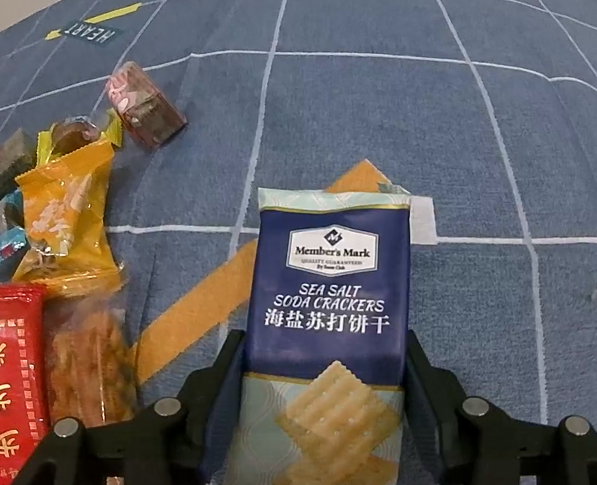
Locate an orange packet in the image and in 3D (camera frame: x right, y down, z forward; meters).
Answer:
[65,214], at (-0.106, -0.013, 0.138)

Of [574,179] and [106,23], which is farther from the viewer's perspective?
[106,23]

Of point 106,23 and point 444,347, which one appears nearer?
point 444,347

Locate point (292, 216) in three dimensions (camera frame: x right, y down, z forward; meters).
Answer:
(-0.002, -0.009, 0.123)

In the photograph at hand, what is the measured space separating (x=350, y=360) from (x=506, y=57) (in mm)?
222

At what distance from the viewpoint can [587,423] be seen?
0.056 m

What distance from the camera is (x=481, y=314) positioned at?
0.402 ft

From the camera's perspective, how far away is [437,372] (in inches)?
3.51

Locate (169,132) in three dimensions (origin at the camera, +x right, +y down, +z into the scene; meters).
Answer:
(-0.069, -0.058, 0.175)

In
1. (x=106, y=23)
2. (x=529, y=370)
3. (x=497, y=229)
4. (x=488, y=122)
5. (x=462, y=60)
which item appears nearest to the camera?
(x=529, y=370)

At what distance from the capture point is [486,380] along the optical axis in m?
0.112

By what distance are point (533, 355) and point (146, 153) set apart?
0.207m

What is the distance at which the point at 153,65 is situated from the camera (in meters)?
0.215

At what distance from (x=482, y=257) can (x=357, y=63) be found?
0.439ft

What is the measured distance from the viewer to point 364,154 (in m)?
0.161

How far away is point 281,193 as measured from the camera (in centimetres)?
12.8

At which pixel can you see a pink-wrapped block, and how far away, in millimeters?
(147,112), 156 millimeters

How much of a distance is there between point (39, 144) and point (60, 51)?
0.178 meters

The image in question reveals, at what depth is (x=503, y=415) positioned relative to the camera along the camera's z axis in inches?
2.67
